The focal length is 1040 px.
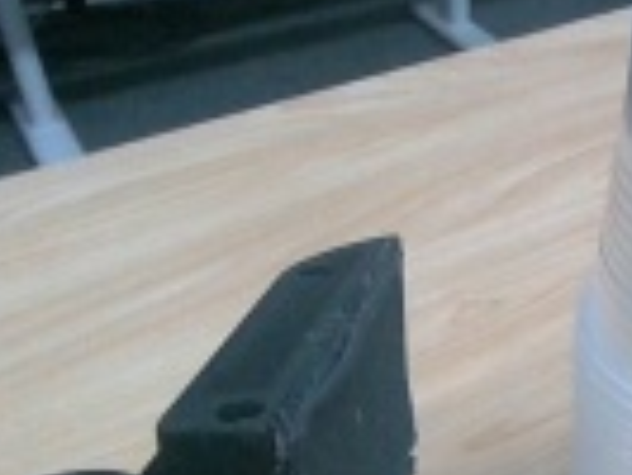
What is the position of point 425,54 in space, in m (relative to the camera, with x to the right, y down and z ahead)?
(0.206, -0.339, 1.947)

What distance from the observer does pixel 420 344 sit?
0.368 m

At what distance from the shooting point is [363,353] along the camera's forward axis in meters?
0.087

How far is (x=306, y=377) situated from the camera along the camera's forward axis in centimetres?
7.9

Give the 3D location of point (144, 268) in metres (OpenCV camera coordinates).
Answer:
(-0.062, 0.013, 0.426)

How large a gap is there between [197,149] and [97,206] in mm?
56

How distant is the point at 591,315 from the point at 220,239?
0.237 m

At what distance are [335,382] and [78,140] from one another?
1.751 metres

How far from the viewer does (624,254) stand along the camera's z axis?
0.201 meters

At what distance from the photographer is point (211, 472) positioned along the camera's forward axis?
74 mm

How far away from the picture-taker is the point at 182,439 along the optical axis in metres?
0.074

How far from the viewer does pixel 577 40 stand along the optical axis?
22.30 inches

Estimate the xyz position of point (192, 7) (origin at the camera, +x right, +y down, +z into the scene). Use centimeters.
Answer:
(-22.8, -45.6, 220.8)

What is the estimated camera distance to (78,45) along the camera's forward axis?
2101mm

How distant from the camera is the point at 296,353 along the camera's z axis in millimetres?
82

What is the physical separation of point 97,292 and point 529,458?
0.597 feet

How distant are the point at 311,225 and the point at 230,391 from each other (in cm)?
36.0
